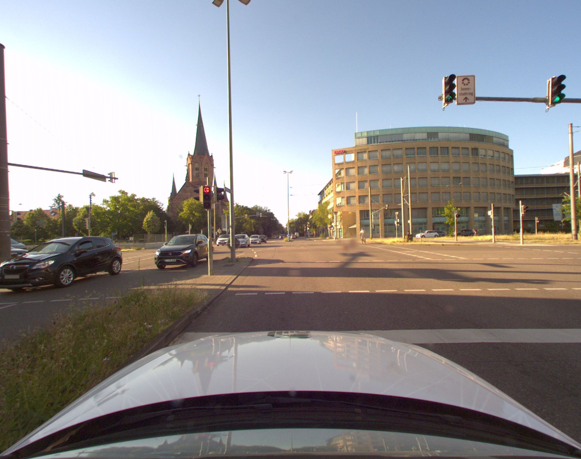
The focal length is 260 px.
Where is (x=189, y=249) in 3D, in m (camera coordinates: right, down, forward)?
(-4.83, 0.95, 12.45)

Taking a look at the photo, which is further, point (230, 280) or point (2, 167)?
point (2, 167)

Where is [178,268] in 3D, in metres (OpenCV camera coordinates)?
(-5.19, 1.78, 12.12)

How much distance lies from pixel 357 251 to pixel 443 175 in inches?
2200

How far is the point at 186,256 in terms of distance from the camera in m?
12.1

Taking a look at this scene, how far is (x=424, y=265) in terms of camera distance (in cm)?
1102

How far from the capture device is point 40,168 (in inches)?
599

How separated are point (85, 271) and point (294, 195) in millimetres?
23732

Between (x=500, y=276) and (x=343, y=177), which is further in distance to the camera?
(x=343, y=177)

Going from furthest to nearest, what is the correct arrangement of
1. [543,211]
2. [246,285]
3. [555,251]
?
[543,211]
[555,251]
[246,285]

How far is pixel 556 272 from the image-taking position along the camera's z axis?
8993 mm

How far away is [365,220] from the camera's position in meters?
64.6

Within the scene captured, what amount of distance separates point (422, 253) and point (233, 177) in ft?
38.5

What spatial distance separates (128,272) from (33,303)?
545cm

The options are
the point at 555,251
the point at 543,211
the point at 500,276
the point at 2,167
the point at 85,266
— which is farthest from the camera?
the point at 543,211

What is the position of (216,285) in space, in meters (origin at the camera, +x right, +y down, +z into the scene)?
(-2.12, 1.60, 7.50)

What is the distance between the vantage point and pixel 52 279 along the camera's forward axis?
8.31m

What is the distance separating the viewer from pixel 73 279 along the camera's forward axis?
28.8ft

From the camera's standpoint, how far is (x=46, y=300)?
659 centimetres

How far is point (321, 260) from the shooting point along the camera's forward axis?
13.1 m

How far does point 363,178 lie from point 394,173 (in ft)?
23.2

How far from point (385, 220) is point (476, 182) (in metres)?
23.5

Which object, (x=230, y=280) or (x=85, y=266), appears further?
(x=85, y=266)
